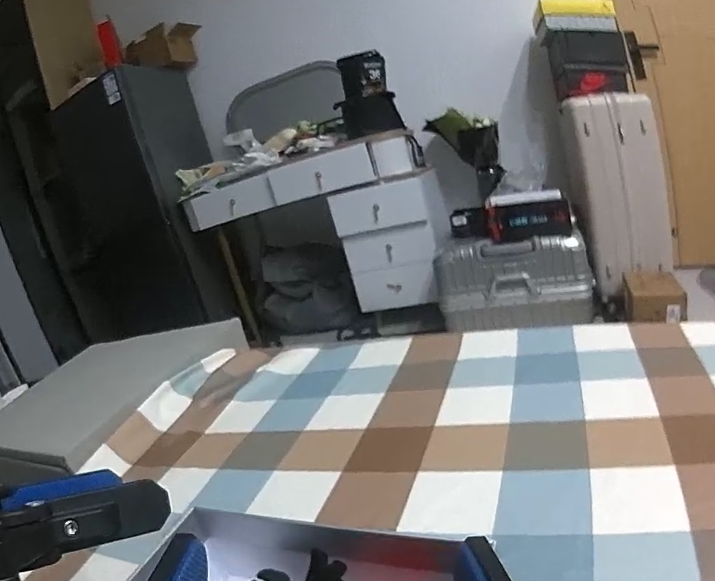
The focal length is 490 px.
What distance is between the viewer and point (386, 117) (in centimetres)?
169.2

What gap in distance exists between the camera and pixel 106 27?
2007 millimetres

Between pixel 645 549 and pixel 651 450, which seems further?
pixel 651 450

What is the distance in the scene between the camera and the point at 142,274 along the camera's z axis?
2.102m

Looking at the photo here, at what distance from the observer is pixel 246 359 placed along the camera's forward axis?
0.647 meters

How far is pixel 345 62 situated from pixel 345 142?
0.991ft

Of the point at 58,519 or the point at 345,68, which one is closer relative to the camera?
the point at 58,519

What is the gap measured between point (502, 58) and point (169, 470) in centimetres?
197.5

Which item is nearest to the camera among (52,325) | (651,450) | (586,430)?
(651,450)

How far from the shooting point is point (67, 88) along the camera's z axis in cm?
204.8

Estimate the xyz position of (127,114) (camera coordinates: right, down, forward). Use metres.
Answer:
(-0.926, -0.797, 1.824)

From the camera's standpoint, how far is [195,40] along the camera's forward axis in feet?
7.052

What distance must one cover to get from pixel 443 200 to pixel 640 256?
837mm

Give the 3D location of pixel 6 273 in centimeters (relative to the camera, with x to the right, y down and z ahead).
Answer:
(-210.5, -24.3, 245.8)

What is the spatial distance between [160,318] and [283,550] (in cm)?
211.3

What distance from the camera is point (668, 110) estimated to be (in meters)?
1.667

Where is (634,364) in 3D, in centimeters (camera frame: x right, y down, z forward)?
(26.3, 5.5, 41.0)

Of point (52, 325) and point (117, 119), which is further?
point (52, 325)

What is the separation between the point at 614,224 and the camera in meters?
1.435

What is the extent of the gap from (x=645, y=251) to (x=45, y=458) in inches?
65.16

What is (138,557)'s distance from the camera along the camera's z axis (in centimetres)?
31.4

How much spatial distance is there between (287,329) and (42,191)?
1.572 meters

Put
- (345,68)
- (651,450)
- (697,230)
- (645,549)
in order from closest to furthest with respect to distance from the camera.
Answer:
(645,549) < (651,450) < (345,68) < (697,230)
